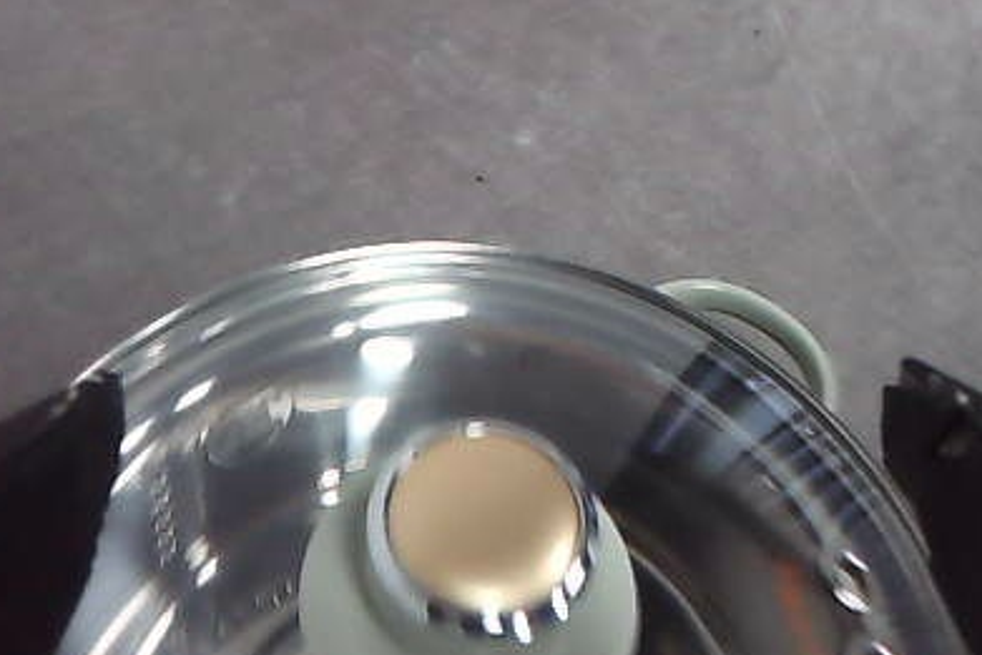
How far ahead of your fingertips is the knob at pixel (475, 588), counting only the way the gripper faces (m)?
0.061 m.

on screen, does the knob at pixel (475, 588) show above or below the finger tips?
Below.

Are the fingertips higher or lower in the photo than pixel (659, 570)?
Higher.

